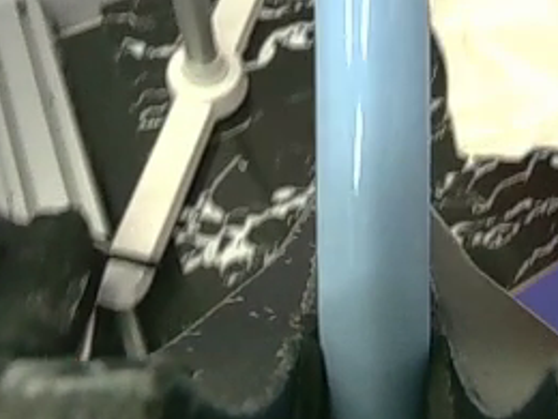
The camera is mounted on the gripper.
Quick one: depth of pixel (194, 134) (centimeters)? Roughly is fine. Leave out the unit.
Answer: 62
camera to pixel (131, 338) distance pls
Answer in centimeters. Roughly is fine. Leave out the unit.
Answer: 59
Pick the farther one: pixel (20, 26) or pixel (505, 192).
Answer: pixel (20, 26)
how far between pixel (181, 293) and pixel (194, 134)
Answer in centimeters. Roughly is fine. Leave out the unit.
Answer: 11
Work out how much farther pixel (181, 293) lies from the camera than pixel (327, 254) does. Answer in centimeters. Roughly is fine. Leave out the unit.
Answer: 52
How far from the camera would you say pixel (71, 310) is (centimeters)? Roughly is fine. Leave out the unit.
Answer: 47
